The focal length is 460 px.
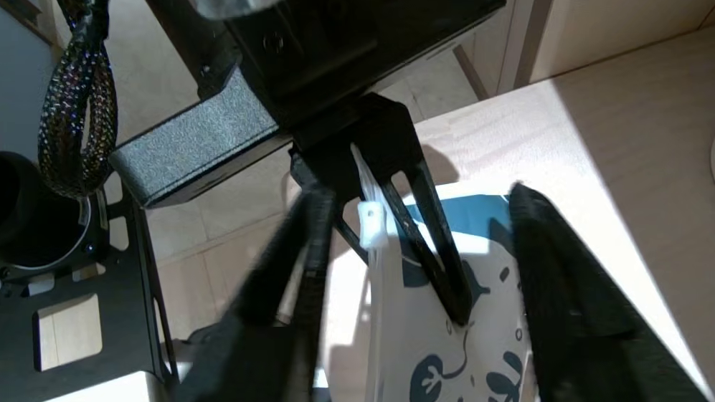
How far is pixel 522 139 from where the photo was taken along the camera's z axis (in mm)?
304

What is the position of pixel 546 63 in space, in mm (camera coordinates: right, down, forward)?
(125, -91, 298)

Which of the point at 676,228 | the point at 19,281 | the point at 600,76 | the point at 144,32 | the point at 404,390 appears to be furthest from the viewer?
the point at 144,32

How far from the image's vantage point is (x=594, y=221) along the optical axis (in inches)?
10.95

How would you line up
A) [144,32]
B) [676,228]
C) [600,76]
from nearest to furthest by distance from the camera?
[676,228] → [600,76] → [144,32]

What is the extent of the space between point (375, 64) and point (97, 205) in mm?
410

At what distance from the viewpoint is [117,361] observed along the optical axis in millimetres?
403

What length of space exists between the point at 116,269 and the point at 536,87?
1.297 feet

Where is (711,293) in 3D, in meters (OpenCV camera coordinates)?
(0.205, 0.054, 0.253)

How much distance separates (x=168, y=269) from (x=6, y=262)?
2.669ft

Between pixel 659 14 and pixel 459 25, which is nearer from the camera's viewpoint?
pixel 459 25

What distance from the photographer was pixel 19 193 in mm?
377

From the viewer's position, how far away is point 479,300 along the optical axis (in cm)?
13.8

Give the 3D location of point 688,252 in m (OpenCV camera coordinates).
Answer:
(0.198, 0.031, 0.262)

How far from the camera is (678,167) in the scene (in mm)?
279

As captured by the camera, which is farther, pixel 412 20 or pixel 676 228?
pixel 676 228

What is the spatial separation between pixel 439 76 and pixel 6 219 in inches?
44.90

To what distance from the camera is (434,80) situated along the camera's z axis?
4.334 ft

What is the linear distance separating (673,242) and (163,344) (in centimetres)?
41.3

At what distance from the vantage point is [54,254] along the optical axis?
42.2 cm

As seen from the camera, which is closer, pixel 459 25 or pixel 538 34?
pixel 459 25

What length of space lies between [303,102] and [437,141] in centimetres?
19.9

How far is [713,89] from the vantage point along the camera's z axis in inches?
11.45
